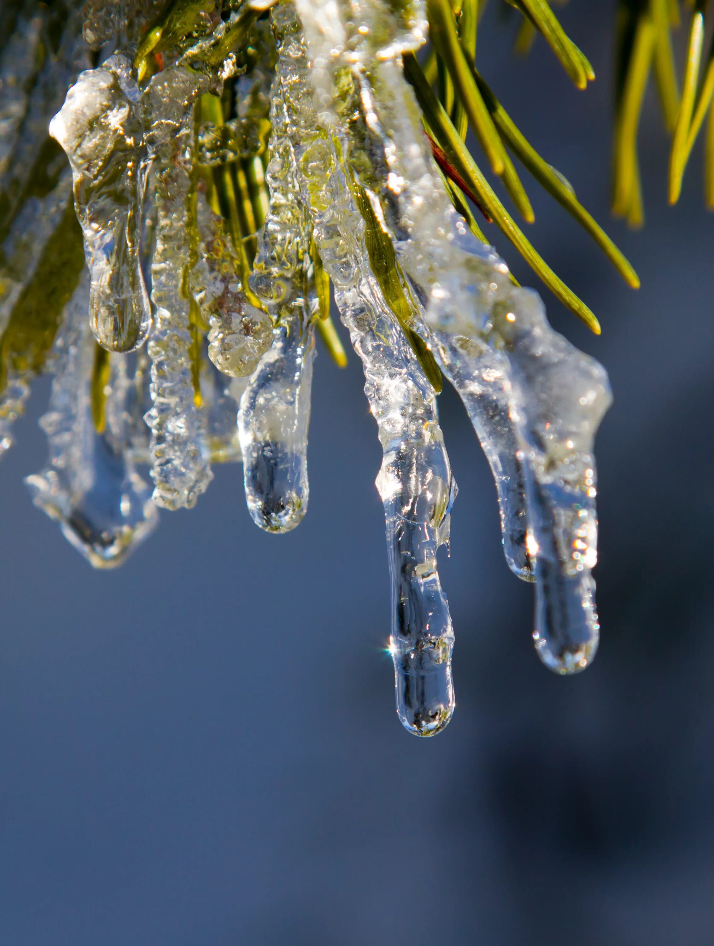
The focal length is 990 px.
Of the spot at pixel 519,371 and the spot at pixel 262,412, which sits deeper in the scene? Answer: the spot at pixel 262,412
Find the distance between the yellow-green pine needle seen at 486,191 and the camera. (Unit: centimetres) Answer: approximately 9.3 cm
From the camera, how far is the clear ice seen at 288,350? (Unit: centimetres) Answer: approximately 9.9 cm
